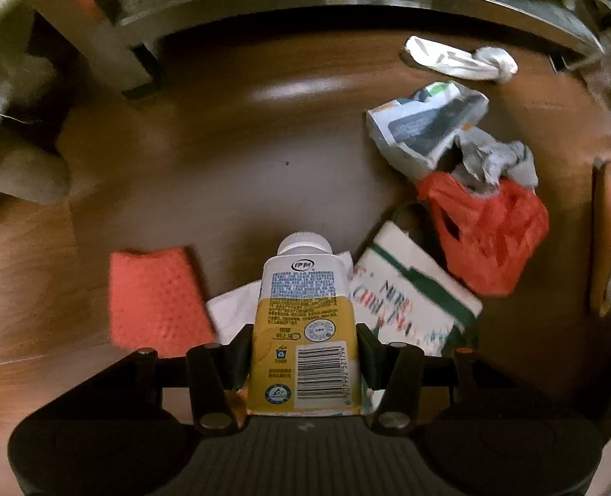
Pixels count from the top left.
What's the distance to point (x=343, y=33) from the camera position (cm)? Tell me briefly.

Around 24.8 cm.

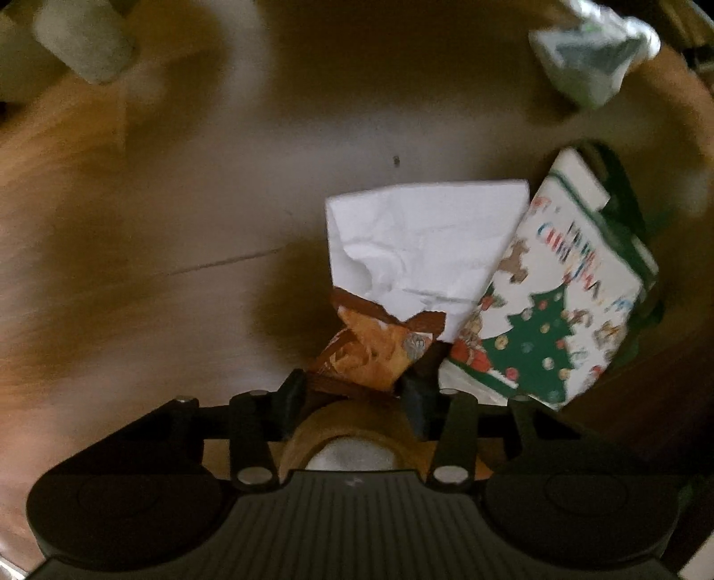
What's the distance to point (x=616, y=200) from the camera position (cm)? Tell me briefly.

Around 18.8 cm.

